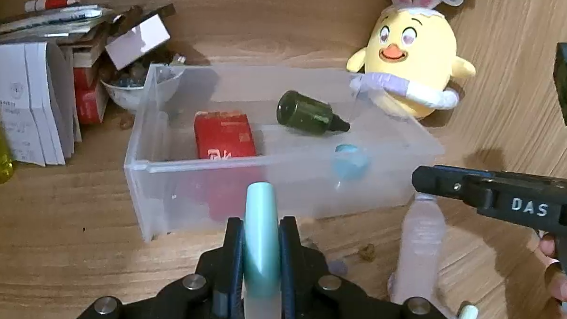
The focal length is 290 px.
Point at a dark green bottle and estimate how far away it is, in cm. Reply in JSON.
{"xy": [306, 112], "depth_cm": 31.2}
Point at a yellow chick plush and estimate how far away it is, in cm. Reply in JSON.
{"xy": [415, 60], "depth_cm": 34.4}
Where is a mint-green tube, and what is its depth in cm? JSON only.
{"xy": [261, 254], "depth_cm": 9.8}
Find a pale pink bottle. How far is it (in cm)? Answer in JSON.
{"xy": [420, 250], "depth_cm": 16.3}
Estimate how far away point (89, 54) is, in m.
0.251
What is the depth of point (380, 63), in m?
0.383
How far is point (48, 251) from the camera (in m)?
0.177
